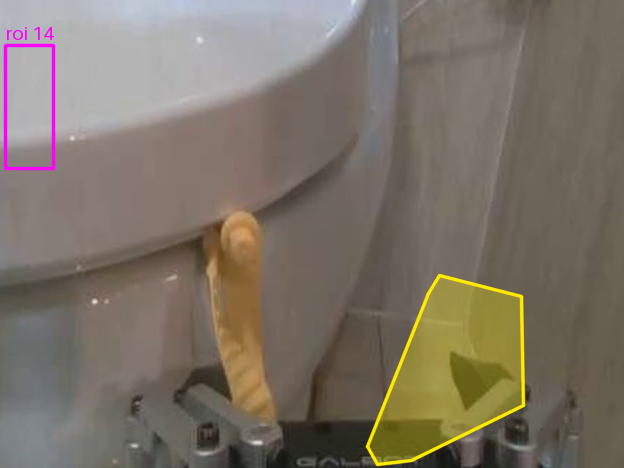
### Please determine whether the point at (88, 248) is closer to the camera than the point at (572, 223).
yep

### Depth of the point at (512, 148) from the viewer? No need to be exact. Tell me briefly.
Close to 80 cm.

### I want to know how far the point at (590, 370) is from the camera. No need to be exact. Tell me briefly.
I'd estimate 51 cm.

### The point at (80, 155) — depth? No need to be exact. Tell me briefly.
Around 15 cm.

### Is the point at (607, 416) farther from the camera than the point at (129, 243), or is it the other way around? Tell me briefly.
That would be the point at (607, 416).

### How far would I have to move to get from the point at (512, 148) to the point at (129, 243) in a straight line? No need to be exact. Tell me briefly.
Best guess: 77 cm.

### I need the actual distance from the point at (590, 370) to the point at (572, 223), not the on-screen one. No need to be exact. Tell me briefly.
I'd say 15 cm.

